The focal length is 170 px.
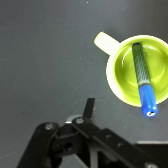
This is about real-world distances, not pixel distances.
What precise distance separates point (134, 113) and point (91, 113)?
0.202 meters

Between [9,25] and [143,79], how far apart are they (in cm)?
28.1

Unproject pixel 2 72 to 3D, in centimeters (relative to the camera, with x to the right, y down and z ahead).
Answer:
(-16.5, -2.3, 38.5)

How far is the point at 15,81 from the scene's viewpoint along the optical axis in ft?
1.244

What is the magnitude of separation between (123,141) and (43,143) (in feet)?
0.140

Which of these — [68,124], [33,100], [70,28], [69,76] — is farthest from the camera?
[33,100]

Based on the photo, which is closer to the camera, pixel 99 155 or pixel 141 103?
pixel 99 155

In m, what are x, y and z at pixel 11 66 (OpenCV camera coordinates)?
(-0.144, -0.036, 0.375)

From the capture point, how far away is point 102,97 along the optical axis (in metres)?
0.323

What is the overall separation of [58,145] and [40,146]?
2.0 centimetres

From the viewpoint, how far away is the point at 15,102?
0.392 m

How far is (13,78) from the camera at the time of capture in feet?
1.245

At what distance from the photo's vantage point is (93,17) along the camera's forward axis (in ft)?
0.975

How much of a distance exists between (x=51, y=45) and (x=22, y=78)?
9.3 centimetres

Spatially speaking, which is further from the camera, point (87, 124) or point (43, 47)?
point (43, 47)

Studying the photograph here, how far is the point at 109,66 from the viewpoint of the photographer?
0.215 meters

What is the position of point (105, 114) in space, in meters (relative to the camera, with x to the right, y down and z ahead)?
(0.041, 0.058, 0.328)

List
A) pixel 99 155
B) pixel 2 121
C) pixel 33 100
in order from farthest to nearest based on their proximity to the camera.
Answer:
pixel 2 121 → pixel 33 100 → pixel 99 155

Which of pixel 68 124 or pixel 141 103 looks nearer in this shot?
pixel 68 124

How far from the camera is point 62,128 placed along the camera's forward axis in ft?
0.390

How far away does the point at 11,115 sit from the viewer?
0.404 metres

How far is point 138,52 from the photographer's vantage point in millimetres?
247

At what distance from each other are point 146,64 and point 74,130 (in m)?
0.159
